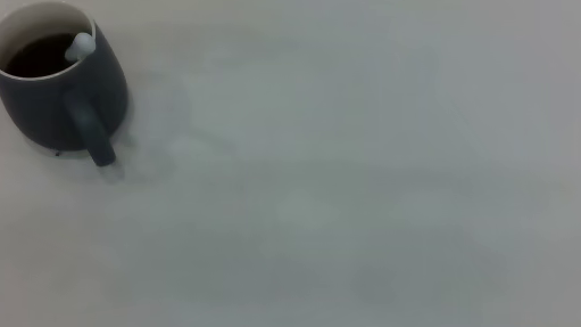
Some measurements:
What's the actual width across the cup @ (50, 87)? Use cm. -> 9
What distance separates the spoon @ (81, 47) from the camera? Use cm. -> 50
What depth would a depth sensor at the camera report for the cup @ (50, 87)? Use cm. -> 50
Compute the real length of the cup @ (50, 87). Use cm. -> 13
